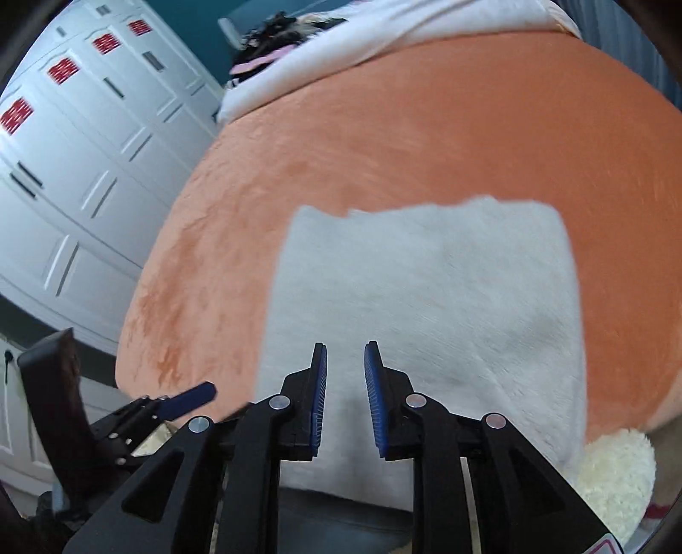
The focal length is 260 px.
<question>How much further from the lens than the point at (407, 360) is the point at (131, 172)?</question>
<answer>Approximately 31.7 inches.</answer>
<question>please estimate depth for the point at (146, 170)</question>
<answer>Approximately 42.1 inches.</answer>
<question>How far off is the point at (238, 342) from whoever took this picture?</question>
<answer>Approximately 12.4 inches.</answer>
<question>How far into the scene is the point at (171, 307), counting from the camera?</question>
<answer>Approximately 17.0 inches.</answer>
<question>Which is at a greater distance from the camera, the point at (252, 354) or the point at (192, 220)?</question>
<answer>The point at (192, 220).</answer>
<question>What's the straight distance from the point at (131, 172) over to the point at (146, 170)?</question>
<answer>Approximately 4.3 inches.</answer>
